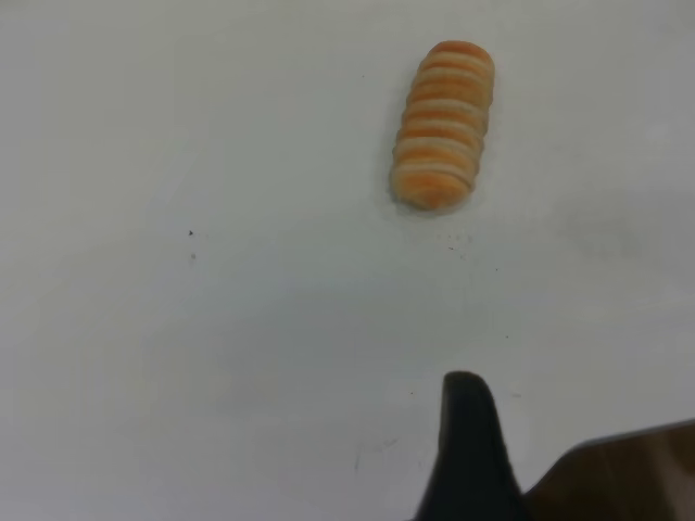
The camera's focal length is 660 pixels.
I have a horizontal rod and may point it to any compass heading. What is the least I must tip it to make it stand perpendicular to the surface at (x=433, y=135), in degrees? Roughly 78°
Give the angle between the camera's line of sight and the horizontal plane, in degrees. Roughly 62°
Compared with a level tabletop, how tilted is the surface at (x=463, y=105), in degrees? Roughly 16°
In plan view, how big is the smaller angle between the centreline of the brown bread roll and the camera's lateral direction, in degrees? Roughly 76°
